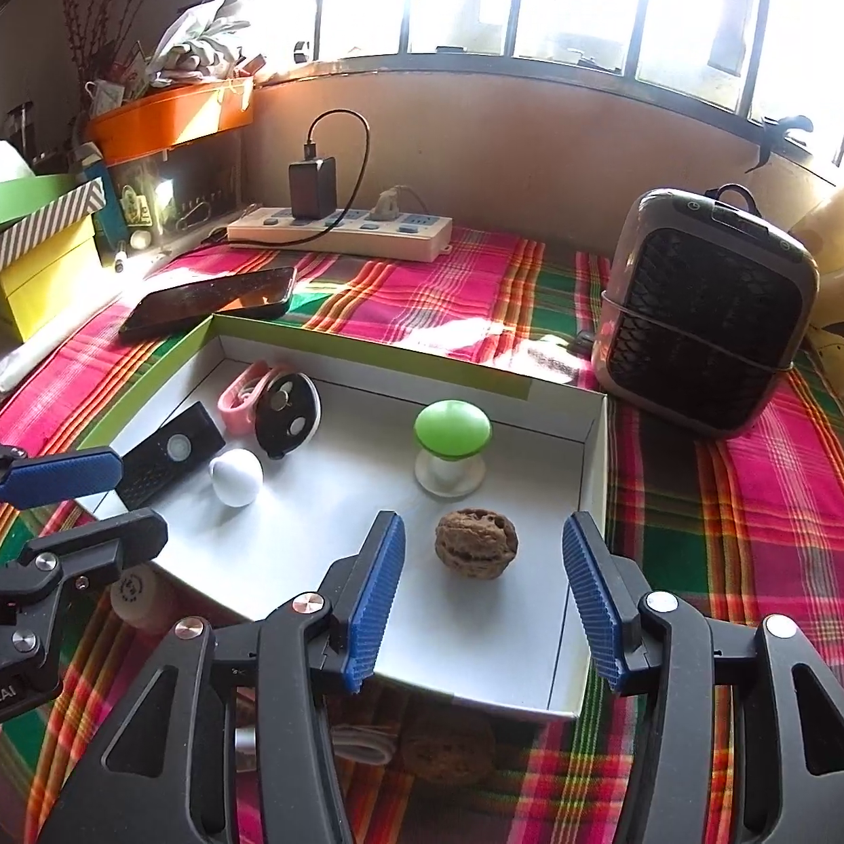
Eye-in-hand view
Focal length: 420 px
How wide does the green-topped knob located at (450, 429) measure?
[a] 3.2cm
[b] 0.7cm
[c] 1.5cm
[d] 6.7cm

[a]

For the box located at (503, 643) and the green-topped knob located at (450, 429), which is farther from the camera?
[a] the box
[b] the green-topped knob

[b]

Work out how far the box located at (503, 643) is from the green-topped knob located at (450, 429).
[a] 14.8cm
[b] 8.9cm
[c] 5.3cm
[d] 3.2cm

[b]

